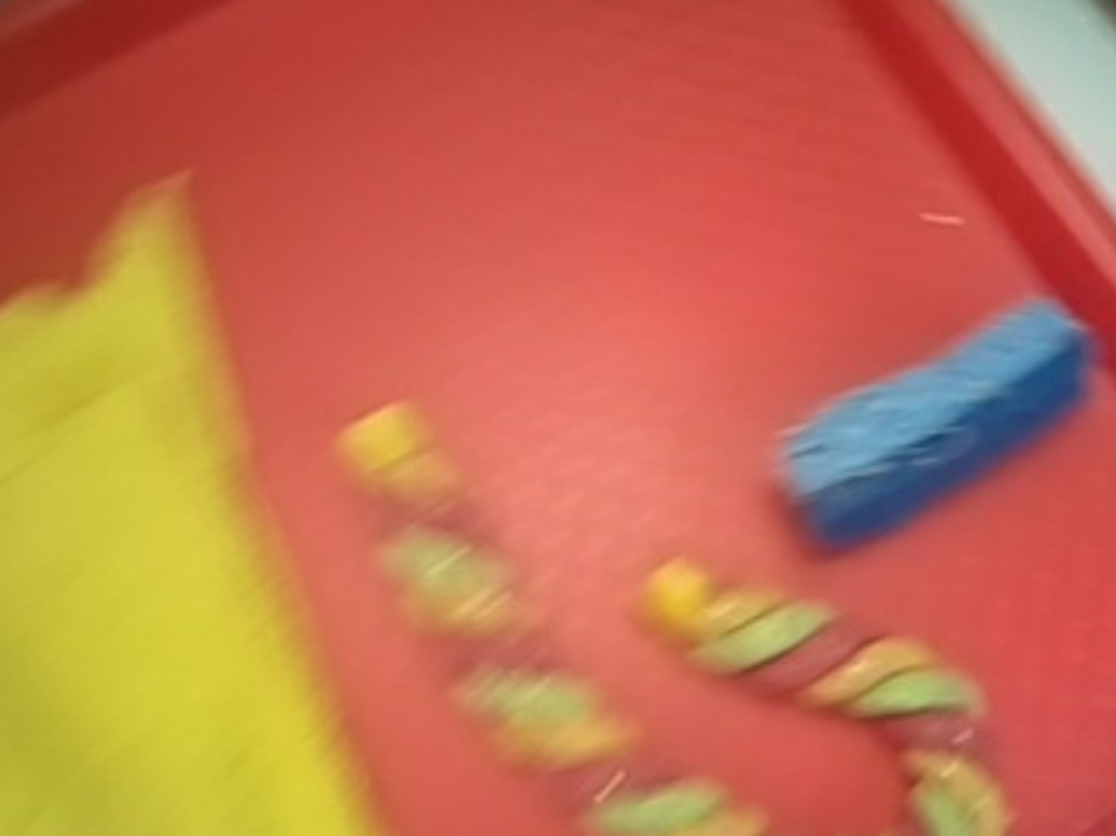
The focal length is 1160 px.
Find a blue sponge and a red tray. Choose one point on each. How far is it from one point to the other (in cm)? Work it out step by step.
Blue sponge: at (932, 421), depth ≈ 24.4 cm
Red tray: at (708, 89), depth ≈ 28.6 cm
Gap in the image plane ≈ 9.8 cm
Depth gap = 28.6 - 24.4 = 4.2 cm
Straight-line distance = √(gap in the image plane² + depth gap²) = √(9.8² + 4.2²) = 10.7 cm
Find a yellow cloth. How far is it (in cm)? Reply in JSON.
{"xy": [92, 610], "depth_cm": 23.5}
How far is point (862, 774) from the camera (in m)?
0.242
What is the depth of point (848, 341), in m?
0.270
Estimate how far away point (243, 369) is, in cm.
26.1
